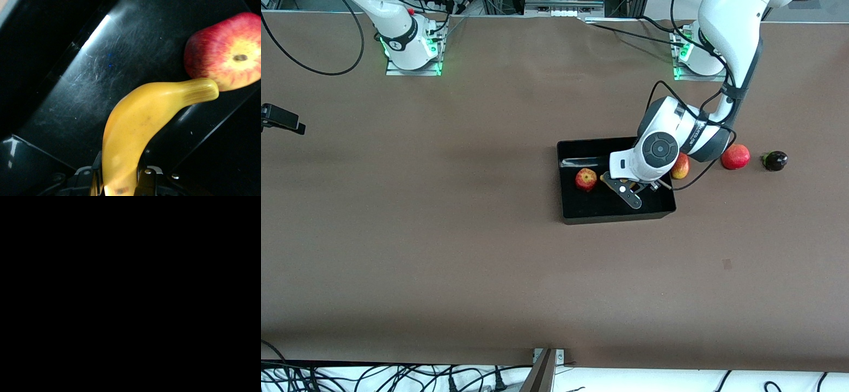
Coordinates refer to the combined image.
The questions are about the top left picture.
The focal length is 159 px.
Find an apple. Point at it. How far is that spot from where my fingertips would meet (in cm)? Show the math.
Where the fingertips would meet: pixel (121, 159), depth ≈ 16.4 cm
Apple: pixel (228, 53), depth ≈ 12.8 cm
Forward = object depth - fingertip depth = 12.8 - 16.4 = -3.6 cm
Right of the fingertips ≈ 8.9 cm
Down from the fingertips ≈ -10.0 cm
Straight-line distance = √(forward² + right² + down²) = √((-3.6)² + 8.9² + (-10.0)²) = 13.9 cm
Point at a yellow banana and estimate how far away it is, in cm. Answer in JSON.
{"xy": [138, 130], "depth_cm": 11.3}
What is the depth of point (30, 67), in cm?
13.4
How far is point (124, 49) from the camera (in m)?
0.180
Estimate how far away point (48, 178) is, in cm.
10.9
